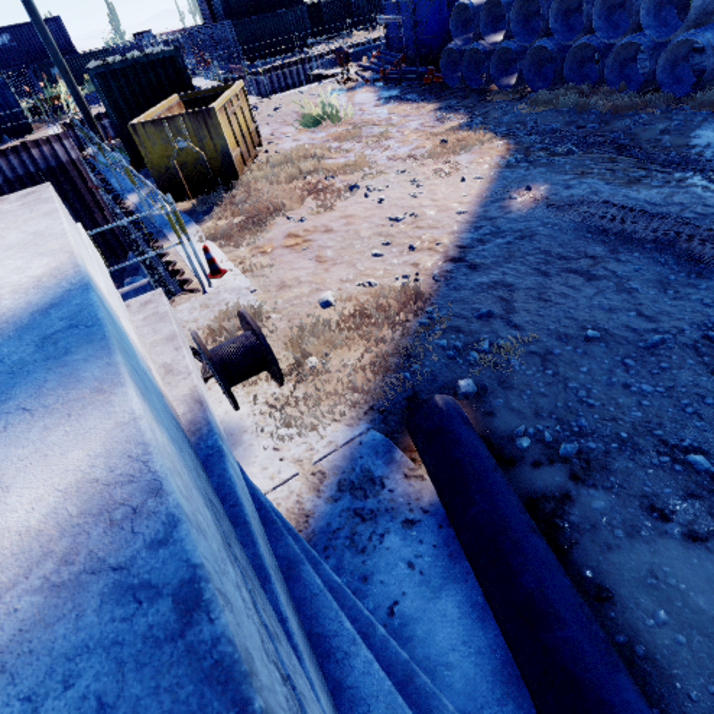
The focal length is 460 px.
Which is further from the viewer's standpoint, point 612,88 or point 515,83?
point 515,83

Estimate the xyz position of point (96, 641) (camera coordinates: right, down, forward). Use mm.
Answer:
(-371, 409, 673)

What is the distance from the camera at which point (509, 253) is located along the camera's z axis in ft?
20.4

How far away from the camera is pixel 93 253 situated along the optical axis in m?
3.03

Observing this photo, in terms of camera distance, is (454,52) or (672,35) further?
(454,52)

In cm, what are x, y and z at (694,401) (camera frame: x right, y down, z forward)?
(276, 36, 356)

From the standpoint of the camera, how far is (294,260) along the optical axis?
739 centimetres

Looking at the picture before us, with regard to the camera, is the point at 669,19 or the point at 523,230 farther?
the point at 669,19

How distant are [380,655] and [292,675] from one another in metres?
0.93

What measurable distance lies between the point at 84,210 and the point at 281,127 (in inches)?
647

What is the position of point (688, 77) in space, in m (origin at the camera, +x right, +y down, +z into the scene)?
(7.74, -6.48, 10.55)

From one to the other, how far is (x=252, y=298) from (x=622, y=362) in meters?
4.74

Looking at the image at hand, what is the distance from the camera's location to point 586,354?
4.34 metres

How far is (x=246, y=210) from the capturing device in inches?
376

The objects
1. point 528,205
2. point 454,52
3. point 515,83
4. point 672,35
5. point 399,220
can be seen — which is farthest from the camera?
point 454,52

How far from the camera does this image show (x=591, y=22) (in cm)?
1118

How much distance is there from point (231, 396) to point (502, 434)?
2.47 metres

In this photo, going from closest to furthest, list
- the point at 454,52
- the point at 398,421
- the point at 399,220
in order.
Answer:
1. the point at 398,421
2. the point at 399,220
3. the point at 454,52

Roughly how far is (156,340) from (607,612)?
10.8 ft

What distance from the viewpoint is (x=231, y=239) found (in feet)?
28.2

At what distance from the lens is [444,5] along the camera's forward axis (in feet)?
53.8

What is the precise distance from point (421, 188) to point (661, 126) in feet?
16.6

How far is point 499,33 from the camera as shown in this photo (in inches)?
551
